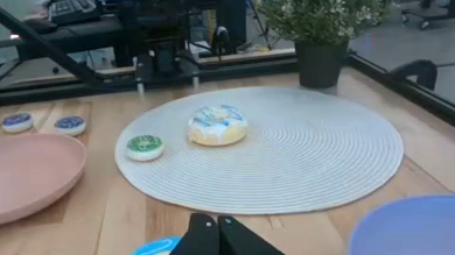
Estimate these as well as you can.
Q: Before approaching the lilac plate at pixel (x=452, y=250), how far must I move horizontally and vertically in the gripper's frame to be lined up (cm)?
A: Shift 20.8 cm to the right and 11.3 cm down.
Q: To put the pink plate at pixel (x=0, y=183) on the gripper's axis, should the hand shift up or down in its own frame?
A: For pointing at the pink plate at pixel (x=0, y=183), the required vertical shift in the end effector's frame is down.
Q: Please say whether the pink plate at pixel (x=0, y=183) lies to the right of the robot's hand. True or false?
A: false
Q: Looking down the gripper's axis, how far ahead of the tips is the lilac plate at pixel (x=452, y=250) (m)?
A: About 0.160 m, forward only.
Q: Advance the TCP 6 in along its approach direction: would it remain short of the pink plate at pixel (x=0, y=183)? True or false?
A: true
